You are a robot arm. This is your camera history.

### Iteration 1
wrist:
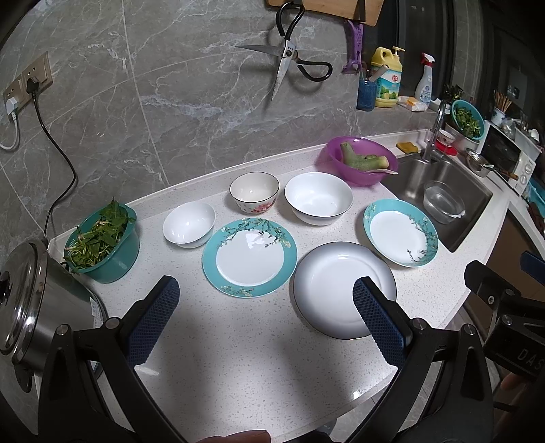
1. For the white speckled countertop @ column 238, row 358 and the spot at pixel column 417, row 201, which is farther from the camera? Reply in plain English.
Of the white speckled countertop @ column 238, row 358 and the spot at pixel column 417, row 201, the one sitting further away is the spot at pixel column 417, row 201.
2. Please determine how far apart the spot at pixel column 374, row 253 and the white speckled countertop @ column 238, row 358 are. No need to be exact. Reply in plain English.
The distance of the spot at pixel column 374, row 253 from the white speckled countertop @ column 238, row 358 is about 33 cm.

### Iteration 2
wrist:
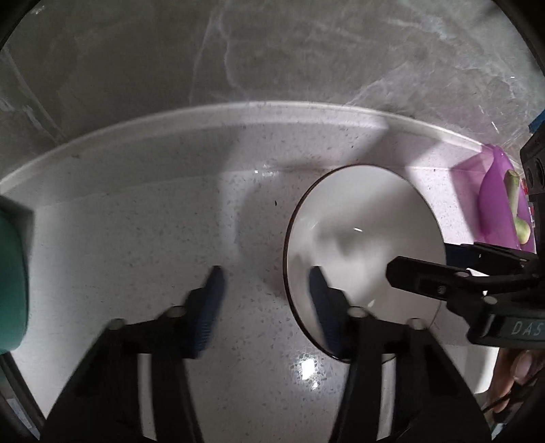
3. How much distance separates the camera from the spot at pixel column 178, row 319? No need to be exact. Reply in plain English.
The distance from the camera to the spot at pixel column 178, row 319 is 8 cm.
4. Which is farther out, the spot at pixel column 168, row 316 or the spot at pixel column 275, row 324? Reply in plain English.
Of the spot at pixel column 168, row 316 and the spot at pixel column 275, row 324, the one with the larger depth is the spot at pixel column 275, row 324.
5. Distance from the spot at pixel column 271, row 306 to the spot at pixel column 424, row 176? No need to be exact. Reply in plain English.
From the spot at pixel column 424, row 176 to the spot at pixel column 271, row 306 it is 24 cm.
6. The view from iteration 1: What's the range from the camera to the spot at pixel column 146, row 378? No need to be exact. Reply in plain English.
Seen from the camera, the spot at pixel column 146, row 378 lies at a depth of 25 cm.
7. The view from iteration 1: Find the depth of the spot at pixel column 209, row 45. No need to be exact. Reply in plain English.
The spot at pixel column 209, row 45 has a depth from the camera of 31 cm.

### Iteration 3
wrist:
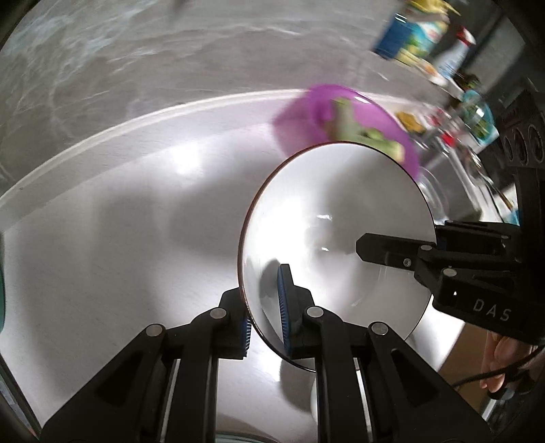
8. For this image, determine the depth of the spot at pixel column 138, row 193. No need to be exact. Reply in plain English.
Along the camera's viewing axis, the spot at pixel column 138, row 193 is 21 cm out.
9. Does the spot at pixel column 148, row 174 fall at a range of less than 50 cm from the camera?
Yes.
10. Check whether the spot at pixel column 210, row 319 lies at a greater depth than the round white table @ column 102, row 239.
No.
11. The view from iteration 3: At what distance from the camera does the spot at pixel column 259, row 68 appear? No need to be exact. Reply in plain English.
The spot at pixel column 259, row 68 has a depth from the camera of 19 cm.
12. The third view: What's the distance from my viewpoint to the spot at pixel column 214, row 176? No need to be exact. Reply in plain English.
The image puts the spot at pixel column 214, row 176 at a depth of 24 cm.
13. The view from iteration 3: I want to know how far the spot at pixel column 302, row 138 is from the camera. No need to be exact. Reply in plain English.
From the lens, the spot at pixel column 302, row 138 is about 30 cm away.
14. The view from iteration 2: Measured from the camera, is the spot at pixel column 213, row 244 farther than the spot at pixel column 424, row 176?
No.
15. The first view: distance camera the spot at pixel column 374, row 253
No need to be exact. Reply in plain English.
The distance from the camera to the spot at pixel column 374, row 253 comes out to 40 cm.
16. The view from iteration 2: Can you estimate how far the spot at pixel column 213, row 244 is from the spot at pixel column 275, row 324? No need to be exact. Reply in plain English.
As the crow flies, the spot at pixel column 275, row 324 to the spot at pixel column 213, row 244 is 6 cm.
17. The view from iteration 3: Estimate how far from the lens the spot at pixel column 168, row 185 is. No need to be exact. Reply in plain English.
Judging by eye, the spot at pixel column 168, row 185 is 22 cm from the camera.
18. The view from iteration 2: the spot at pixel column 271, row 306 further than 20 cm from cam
No.
